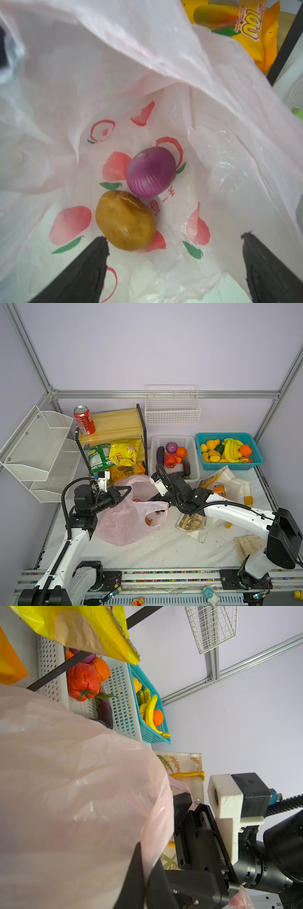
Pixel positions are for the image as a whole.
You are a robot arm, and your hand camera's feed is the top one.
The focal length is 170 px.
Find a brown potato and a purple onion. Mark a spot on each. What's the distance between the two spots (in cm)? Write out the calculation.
Brown potato: at (125, 220), depth ≈ 22.0 cm
Purple onion: at (150, 174), depth ≈ 22.4 cm
Offset in the image plane ≈ 6.4 cm
Depth offset = 22.4 - 22.0 = 0.4 cm
Distance = sqrt(offset in the image plane^2 + depth offset^2) = sqrt(6.4^2 + 0.4^2) = 6.4 cm
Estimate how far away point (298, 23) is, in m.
0.163
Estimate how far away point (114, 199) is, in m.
0.230
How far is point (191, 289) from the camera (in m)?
0.224
